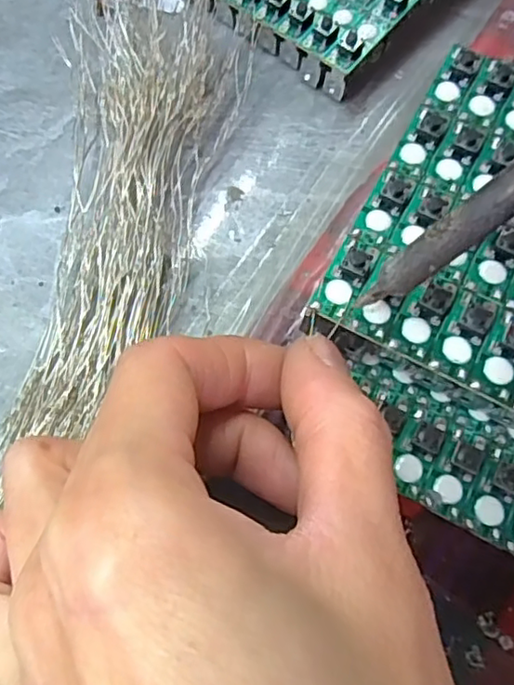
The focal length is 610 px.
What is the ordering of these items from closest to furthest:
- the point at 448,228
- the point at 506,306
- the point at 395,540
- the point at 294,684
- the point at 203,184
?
the point at 294,684, the point at 395,540, the point at 448,228, the point at 506,306, the point at 203,184

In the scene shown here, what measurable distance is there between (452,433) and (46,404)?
0.328 ft

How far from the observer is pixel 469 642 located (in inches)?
5.90

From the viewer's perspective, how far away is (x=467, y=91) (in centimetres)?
17.0

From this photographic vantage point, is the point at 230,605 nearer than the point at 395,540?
Yes

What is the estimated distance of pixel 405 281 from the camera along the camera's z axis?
13.3 centimetres

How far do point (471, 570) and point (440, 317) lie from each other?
2.42 inches

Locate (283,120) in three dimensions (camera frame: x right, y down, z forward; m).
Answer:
(0.006, -0.072, 0.203)

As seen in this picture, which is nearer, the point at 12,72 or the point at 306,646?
the point at 306,646

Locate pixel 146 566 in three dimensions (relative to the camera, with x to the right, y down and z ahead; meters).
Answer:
(-0.015, 0.029, 0.077)

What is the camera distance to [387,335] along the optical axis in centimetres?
14.4

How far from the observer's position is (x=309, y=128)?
0.666 feet

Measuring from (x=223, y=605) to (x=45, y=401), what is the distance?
93 mm

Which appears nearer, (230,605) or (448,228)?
(230,605)

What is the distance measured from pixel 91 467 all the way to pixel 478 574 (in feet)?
0.355

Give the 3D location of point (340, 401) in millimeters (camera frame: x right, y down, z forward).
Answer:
(14, 11, 117)

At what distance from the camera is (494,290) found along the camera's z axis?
0.497 ft

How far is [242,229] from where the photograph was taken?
0.187 meters

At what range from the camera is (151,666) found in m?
0.073

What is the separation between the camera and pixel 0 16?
8.11 inches

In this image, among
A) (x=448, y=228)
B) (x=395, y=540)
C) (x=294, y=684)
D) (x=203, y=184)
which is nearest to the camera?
(x=294, y=684)

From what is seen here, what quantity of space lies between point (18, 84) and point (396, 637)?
19.6 centimetres

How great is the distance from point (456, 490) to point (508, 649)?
0.039 m
